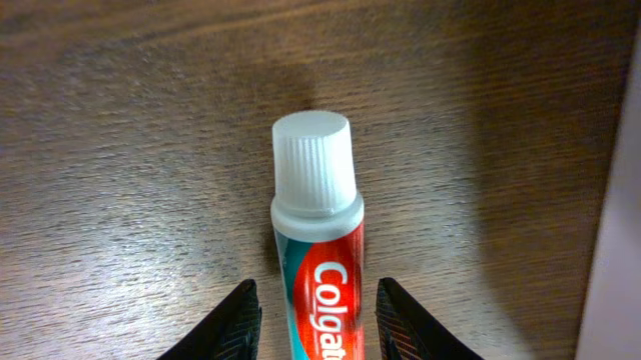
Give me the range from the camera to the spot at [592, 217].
9.8 cm.
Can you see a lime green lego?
Nope.
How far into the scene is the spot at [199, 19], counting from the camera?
6.9 cm.
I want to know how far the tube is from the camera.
6.7 cm.
